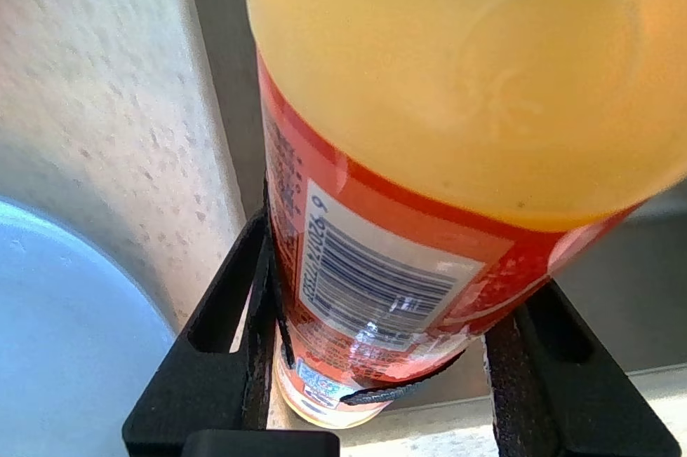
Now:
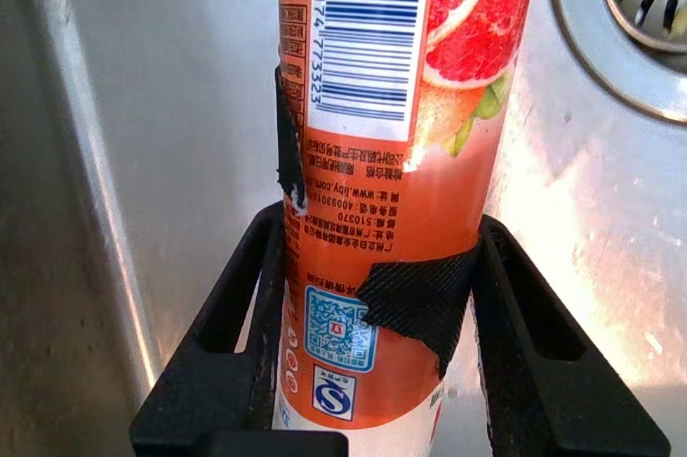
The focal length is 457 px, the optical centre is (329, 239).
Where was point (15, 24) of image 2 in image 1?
out of view
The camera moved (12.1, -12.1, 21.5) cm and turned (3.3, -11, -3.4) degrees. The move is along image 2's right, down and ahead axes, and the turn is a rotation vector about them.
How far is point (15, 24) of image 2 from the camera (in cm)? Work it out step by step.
Match in image 1: out of view, so can't triangulate
Depth ~ 18.1 cm
